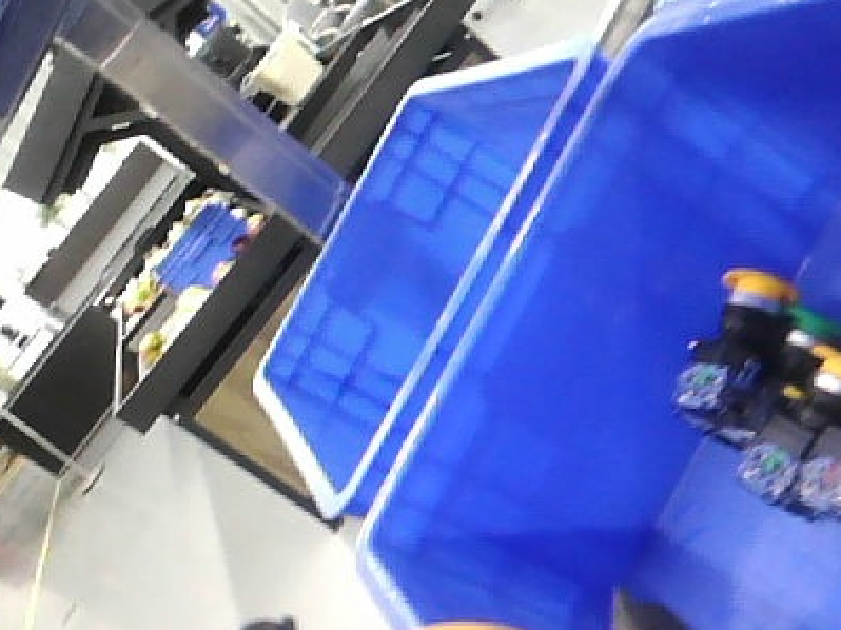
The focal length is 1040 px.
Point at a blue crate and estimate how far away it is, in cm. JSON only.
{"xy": [473, 144], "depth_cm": 99.0}
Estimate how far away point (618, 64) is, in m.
0.545
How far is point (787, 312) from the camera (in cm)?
52.6
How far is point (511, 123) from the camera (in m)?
0.849
